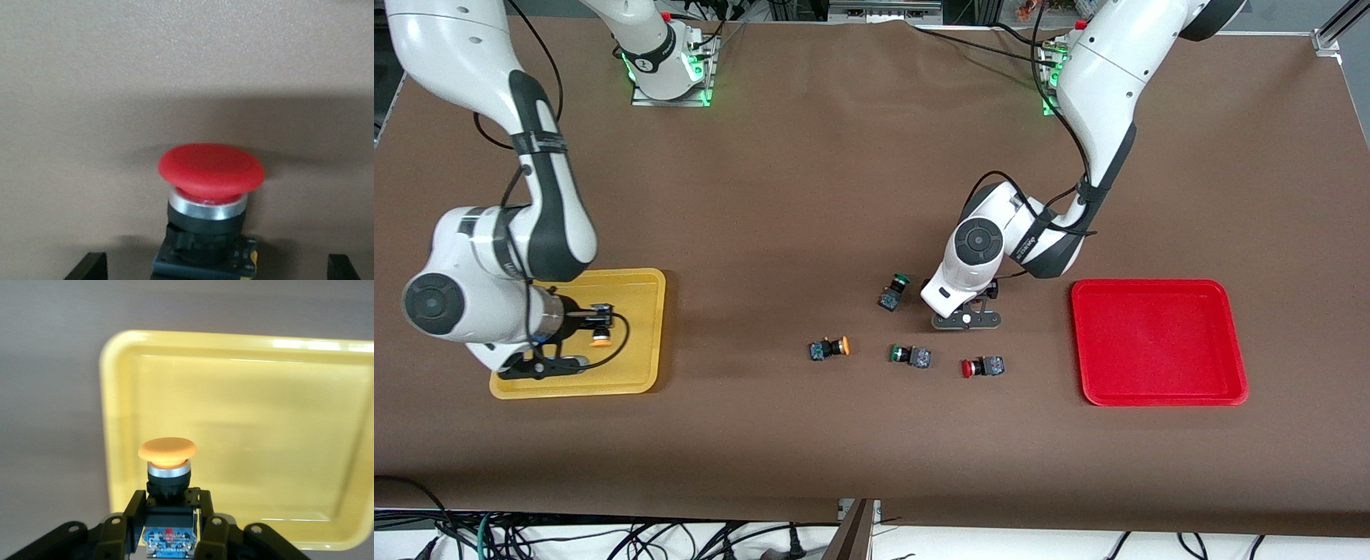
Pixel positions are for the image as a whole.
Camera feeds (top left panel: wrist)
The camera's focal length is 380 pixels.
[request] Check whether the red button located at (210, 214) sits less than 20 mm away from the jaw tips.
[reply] No
